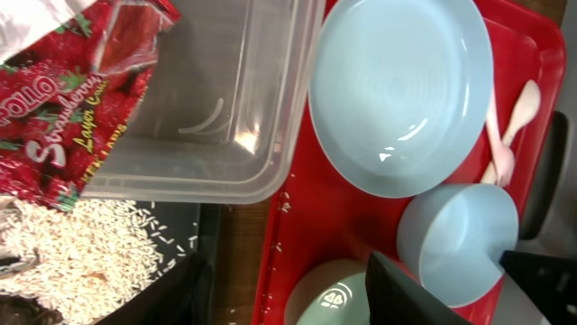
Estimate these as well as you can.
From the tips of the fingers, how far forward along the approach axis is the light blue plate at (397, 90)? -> 191 millimeters.
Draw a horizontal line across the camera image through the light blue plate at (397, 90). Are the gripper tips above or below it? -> Below.
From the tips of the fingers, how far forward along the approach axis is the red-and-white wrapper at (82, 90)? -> 48 millimeters.
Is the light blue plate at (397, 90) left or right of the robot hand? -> Right.
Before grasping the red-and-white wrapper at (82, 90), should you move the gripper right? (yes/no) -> No.
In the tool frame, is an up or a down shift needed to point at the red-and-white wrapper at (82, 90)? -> Up.
